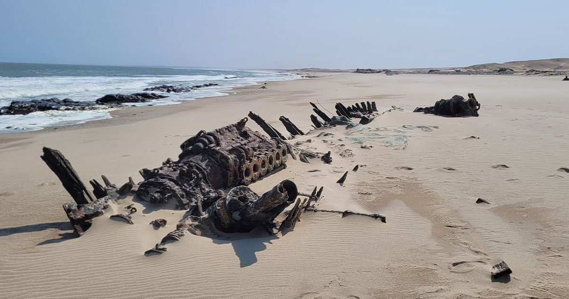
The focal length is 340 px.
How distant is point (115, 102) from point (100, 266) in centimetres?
2052

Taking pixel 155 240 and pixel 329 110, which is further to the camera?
pixel 329 110

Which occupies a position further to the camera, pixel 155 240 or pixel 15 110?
pixel 15 110

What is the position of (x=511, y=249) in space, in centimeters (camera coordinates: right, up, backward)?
(251, -110, -371)

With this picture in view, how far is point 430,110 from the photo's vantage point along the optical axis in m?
13.2

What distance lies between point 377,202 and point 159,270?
327cm

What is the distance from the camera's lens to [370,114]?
41.5 feet

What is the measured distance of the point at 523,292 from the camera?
299cm

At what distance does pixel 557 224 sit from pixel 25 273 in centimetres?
603

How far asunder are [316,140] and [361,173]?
10.0ft

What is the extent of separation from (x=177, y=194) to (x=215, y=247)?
55.1 inches

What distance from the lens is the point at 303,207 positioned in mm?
4885

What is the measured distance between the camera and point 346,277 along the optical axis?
3329 millimetres

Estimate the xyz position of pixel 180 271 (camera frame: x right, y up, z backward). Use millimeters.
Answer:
(-1049, -1222, -3373)

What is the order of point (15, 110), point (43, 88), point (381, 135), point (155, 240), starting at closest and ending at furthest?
1. point (155, 240)
2. point (381, 135)
3. point (15, 110)
4. point (43, 88)

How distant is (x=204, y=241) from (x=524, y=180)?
210 inches

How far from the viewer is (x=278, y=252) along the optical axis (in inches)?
147

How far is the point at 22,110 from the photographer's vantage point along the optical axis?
1732cm

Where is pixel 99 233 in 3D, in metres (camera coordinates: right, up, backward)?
(-2.22, -1.00, -4.02)

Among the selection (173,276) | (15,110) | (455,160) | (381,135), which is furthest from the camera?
(15,110)

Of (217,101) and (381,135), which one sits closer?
(381,135)

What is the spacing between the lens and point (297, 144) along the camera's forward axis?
8.75m

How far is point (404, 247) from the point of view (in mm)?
3861
